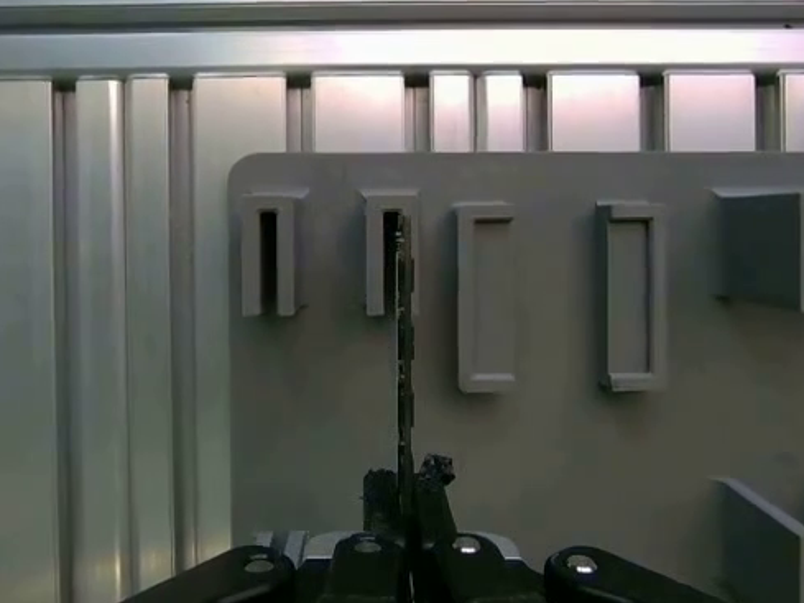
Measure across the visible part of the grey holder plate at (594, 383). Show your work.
Actual span ≈ 13.3 cm
Edges: (544, 155), (544, 557)
Apparent span = 557 - 155 = 402 px
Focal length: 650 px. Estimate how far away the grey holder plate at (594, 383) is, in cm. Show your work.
Distance from the camera = focal length × actual span / apparent span = 650 × 13.3 / 402 = 21.5 cm
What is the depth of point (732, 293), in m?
0.206
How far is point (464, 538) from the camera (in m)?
0.122
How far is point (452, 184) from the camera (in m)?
0.212
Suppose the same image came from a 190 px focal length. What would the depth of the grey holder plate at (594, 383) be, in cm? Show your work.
Distance from the camera = focal length × actual span / apparent span = 190 × 13.3 / 402 = 6.3 cm
